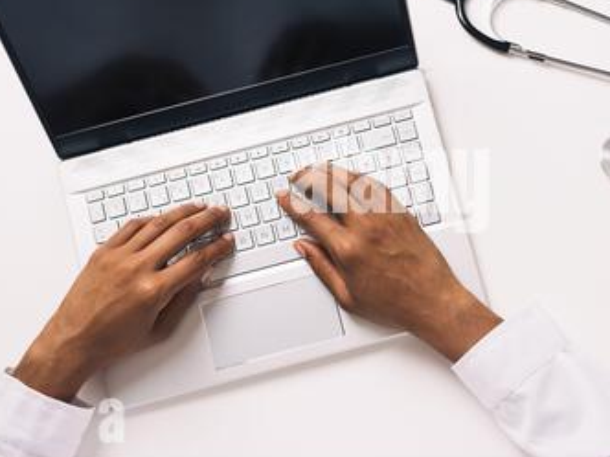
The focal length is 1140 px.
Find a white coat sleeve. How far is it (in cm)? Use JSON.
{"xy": [559, 397], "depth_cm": 91.3}
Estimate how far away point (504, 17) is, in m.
1.01
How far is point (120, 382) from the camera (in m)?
0.94
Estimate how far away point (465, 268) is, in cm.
95.3
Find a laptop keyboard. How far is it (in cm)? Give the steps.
Position in the image: (271, 177)
Edges: (90, 221), (421, 158)
Size in pixels = √((421 − 90)² + (221 − 158)²) = 337 px
Real size ≈ 28.4 cm
Distance = focal length × real size / size in pixels = 1140 × 28.4 / 337 = 96.1 cm
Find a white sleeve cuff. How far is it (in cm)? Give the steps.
Position in the image: (509, 356)
Edges: (469, 388), (553, 322)
Size in pixels = √((553 − 469)² + (388 − 322)²) = 107 px
Real size ≈ 8.7 cm
Distance = focal length × real size / size in pixels = 1140 × 8.7 / 107 = 92.7 cm
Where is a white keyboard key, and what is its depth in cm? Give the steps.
Position in the image: (254, 259)
Edges: (212, 274), (294, 248)
Size in pixels = √((294 − 212)² + (274 − 248)²) = 86 px
Real size ≈ 7.2 cm
Distance = focal length × real size / size in pixels = 1140 × 7.2 / 86 = 95.4 cm
